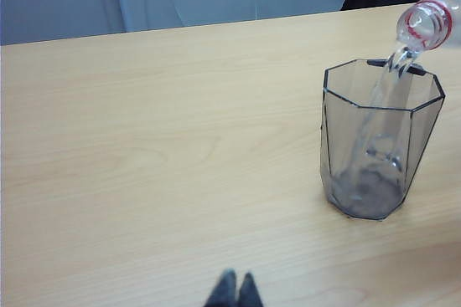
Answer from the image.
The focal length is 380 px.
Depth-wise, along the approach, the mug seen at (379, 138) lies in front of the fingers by 5.8 inches.
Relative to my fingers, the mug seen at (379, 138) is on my right.
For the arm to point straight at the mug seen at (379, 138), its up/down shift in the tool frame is 1.6 inches down.
